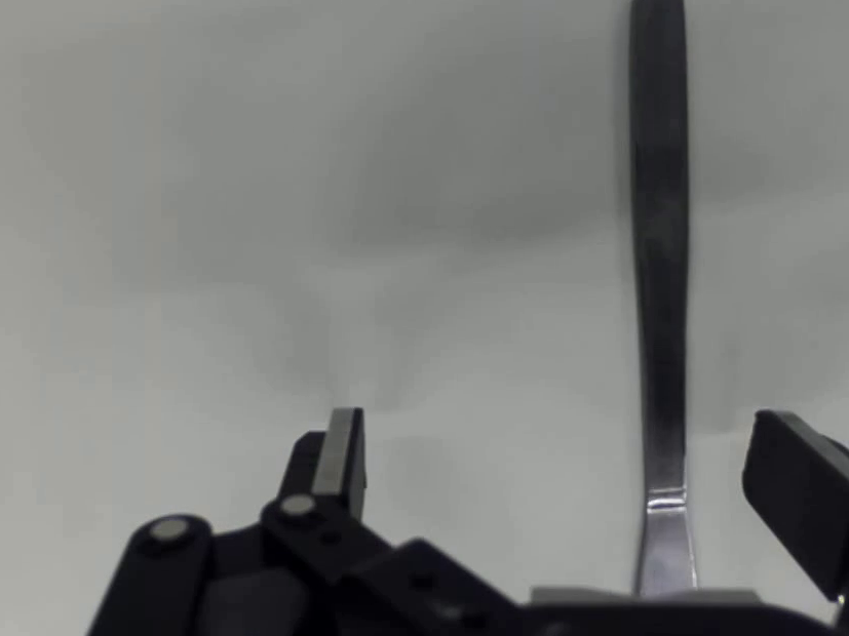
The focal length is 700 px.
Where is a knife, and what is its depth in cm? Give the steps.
Position in the image: (660, 245)
Edges: (635, 293), (686, 293)
Size in pixels = 686 - 635 = 51 px
Actual size ≈ 1.2 cm
Depth = focal length * actual size / size in pixels = 700 * 1.2 / 51 = 16.5 cm
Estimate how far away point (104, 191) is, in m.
0.16
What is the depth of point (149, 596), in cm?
9.3
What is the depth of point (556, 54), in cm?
15.0
